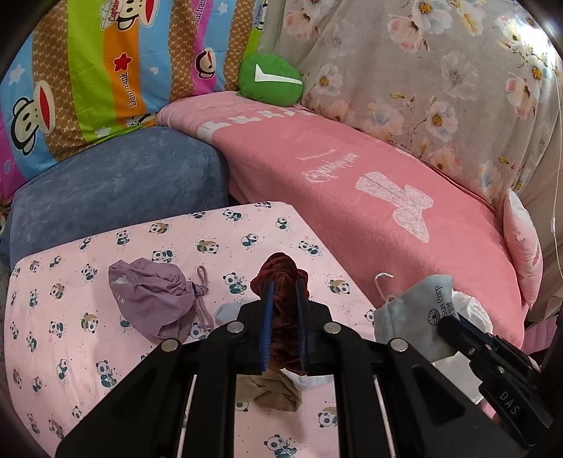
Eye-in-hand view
From the lens, the surface at (417,228) is about 16.6 inches away.
Ranking the surface at (375,187) and the surface at (178,228) by depth, the farther comes out as the surface at (375,187).
The surface at (418,175) sits 26.5 inches from the camera.
Of the surface at (300,173) and the surface at (242,405), the one with the larger depth is the surface at (300,173).
